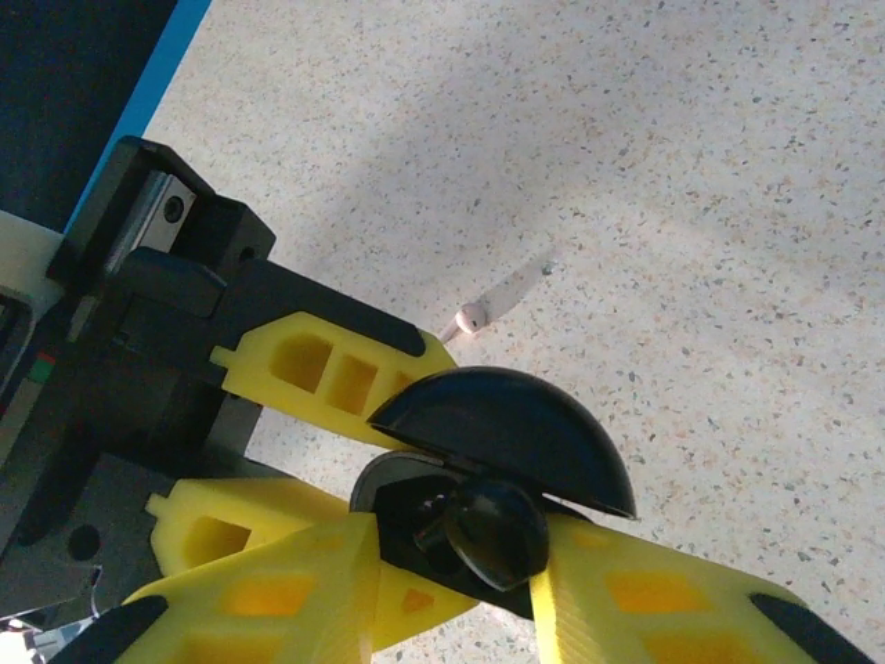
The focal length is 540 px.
Measured against the claw, the earbud at x=472, y=317 lies right.
The earbud at x=472, y=317 has a depth from the camera of 12 inches.
